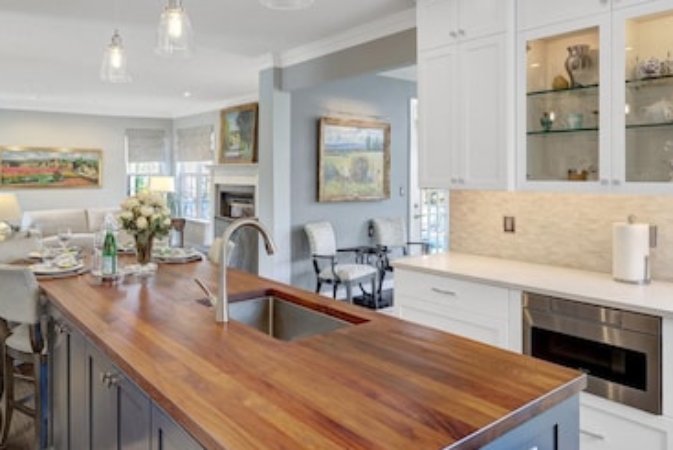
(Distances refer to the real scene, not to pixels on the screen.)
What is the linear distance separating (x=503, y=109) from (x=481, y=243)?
3.19 feet

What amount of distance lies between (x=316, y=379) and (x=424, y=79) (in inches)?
92.3

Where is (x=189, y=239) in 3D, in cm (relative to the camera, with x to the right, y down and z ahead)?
(-254, 23, 886)

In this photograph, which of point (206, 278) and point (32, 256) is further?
point (32, 256)

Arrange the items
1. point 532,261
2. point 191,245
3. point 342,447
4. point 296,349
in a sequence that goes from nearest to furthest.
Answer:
point 342,447 < point 296,349 < point 532,261 < point 191,245

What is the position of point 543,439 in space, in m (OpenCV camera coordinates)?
(0.50, 0.52, 1.33)

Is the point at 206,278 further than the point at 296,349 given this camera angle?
Yes

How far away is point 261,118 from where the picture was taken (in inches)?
210

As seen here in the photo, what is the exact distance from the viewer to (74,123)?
30.3 feet

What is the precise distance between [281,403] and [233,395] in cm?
12

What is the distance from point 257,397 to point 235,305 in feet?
3.36

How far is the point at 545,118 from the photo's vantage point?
2.81m

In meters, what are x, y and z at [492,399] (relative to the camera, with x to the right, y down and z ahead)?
(0.36, 0.40, 1.27)

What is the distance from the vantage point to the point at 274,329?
92.9 inches

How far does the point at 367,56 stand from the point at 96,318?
10.0 feet

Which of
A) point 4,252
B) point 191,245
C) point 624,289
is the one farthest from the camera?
point 191,245

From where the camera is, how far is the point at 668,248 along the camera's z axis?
262 centimetres

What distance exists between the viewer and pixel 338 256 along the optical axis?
5953 millimetres

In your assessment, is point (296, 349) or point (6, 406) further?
point (6, 406)

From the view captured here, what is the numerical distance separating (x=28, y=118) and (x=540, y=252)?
29.3 feet

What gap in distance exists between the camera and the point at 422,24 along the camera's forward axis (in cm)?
321

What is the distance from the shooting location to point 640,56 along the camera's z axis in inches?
96.2

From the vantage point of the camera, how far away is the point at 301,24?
398 cm
